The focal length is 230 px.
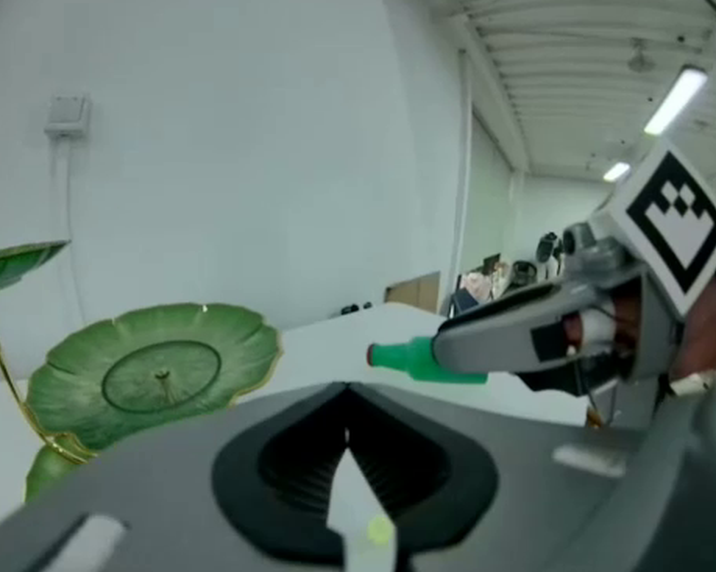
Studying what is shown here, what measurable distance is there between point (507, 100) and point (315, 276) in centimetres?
324.8

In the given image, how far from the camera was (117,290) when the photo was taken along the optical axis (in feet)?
1.194

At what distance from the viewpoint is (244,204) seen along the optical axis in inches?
21.33

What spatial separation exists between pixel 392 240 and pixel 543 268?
14.639 ft

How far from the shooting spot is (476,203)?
2.639 m

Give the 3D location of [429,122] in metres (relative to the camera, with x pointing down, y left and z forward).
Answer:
(-0.906, -0.419, 1.125)

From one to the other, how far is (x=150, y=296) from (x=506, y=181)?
4.975 metres

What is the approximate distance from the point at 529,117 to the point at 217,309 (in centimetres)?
414.9

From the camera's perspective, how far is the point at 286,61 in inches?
19.34

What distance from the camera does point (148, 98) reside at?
0.297m

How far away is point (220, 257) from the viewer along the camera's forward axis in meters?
0.531

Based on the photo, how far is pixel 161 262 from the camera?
42.6 cm

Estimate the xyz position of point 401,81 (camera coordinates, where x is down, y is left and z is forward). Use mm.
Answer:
(-956, -227, 881)

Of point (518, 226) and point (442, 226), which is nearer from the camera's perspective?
point (442, 226)

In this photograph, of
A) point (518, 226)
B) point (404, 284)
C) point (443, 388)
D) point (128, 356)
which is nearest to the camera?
point (128, 356)

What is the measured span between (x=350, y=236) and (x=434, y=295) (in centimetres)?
95.6

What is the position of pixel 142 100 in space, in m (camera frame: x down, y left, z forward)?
(-0.389, 0.449, 0.289)

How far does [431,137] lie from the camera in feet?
3.835

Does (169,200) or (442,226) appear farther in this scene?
(442,226)

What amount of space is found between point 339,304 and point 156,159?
73.3 centimetres

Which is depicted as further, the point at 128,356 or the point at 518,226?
the point at 518,226

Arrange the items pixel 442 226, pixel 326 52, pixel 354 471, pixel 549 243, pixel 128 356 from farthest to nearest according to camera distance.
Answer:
pixel 549 243 → pixel 442 226 → pixel 326 52 → pixel 354 471 → pixel 128 356

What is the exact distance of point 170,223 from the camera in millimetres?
422
